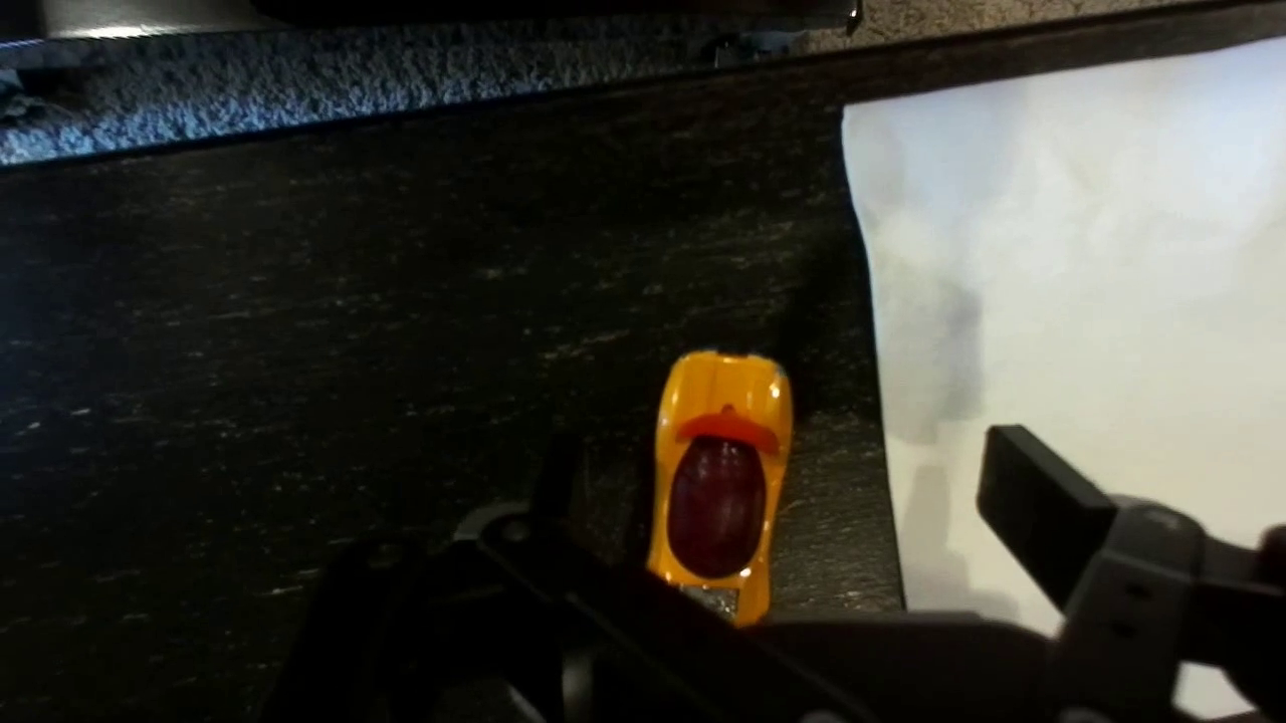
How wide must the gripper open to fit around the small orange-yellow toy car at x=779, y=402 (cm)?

2.9 cm

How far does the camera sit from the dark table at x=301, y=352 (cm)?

17.8 cm

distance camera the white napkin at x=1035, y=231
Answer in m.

0.180 m

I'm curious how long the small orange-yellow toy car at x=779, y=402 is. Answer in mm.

54 mm

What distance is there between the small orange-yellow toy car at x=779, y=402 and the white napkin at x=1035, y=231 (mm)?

78 mm

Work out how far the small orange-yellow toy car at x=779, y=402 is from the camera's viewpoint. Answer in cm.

16.5 cm

